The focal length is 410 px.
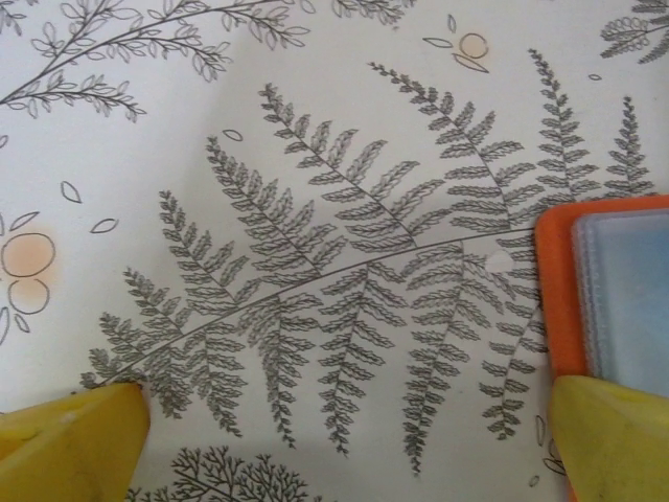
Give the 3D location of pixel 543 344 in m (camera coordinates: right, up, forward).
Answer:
(0.051, -0.023, 0.100)

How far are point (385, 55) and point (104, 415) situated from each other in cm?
10.7

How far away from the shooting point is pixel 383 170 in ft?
0.341

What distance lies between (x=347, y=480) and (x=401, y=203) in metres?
0.068

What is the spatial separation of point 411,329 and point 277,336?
0.107 ft

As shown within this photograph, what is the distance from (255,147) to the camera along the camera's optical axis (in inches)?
4.08

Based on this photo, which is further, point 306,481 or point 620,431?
point 306,481

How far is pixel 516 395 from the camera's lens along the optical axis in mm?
99

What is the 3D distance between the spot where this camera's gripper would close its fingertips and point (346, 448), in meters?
0.013

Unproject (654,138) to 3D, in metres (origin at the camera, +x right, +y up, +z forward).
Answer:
(0.084, 0.030, 0.107)

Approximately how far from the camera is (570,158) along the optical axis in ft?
0.347

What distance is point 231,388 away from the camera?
3.82 inches

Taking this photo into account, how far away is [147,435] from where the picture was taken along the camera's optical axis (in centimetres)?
9.5

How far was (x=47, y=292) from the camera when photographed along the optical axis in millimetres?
98

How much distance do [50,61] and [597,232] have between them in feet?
0.473

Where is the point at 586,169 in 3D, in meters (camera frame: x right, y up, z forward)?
(0.065, 0.021, 0.106)

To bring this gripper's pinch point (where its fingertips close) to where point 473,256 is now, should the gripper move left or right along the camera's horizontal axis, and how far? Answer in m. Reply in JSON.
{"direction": "right", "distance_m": 0.032}

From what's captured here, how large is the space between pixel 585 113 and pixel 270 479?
122 millimetres

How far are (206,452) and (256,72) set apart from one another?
0.095 meters

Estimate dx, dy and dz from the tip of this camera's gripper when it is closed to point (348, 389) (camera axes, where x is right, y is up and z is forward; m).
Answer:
(0.001, 0.001, 0.004)

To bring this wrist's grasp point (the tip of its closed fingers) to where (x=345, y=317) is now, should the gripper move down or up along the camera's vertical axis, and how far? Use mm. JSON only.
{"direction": "up", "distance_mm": 18}

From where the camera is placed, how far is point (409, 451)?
0.097 metres

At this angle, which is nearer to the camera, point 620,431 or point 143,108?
point 620,431

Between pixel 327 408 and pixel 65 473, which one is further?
pixel 327 408

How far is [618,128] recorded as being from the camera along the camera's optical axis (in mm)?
107
